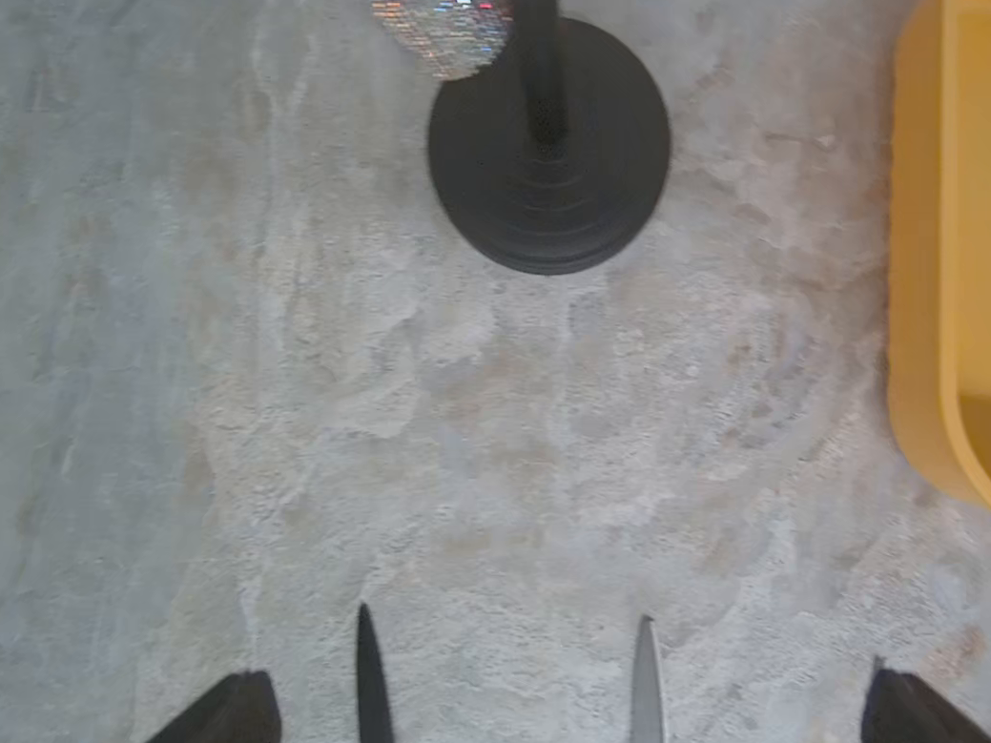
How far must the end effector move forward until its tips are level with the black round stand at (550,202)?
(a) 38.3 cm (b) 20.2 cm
(b) 20.2 cm
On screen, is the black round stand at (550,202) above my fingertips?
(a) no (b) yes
(b) yes
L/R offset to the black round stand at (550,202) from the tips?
left by 1.3 cm
